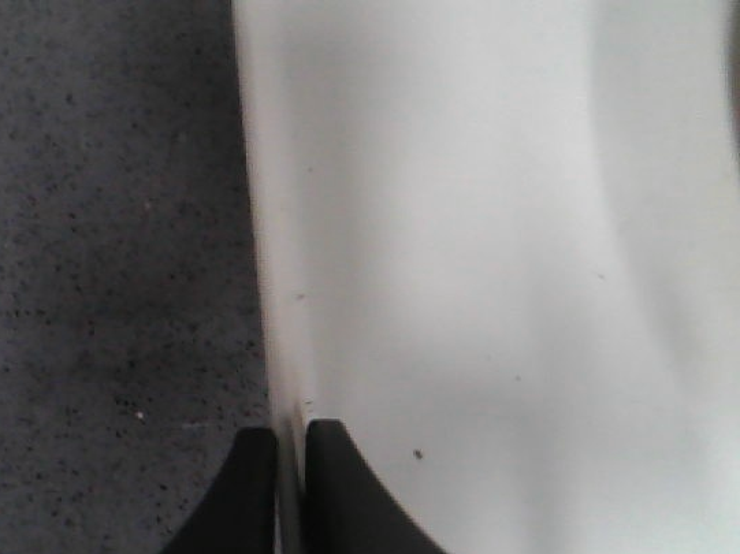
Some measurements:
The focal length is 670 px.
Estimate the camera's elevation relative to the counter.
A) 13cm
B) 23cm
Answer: B
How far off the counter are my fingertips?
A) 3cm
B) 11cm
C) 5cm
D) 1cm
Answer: B
